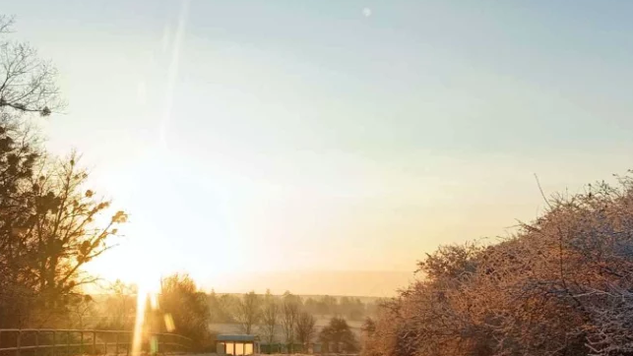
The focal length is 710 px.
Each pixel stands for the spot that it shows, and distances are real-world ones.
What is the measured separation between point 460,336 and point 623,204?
190 inches

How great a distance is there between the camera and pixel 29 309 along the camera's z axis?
28116 millimetres

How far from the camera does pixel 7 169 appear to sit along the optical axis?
25.0 m

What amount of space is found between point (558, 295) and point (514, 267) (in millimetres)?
2413

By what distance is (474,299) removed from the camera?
12.2 m

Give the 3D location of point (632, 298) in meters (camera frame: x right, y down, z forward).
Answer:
(3.06, 1.19, 7.18)

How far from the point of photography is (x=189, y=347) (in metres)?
59.3

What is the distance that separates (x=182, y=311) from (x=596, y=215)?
192 ft

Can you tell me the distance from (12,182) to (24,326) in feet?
19.4

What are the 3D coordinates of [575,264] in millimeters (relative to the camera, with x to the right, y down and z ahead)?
(3134, 1065, 8951)

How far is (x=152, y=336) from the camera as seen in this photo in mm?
42874

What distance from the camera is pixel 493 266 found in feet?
45.1

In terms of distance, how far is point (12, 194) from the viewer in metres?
26.5

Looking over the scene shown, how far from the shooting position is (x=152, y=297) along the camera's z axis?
215 ft

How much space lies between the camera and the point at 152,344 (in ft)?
137

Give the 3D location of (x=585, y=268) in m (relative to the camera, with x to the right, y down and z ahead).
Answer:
(3.15, 1.09, 8.68)

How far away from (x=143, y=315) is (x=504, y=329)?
178ft
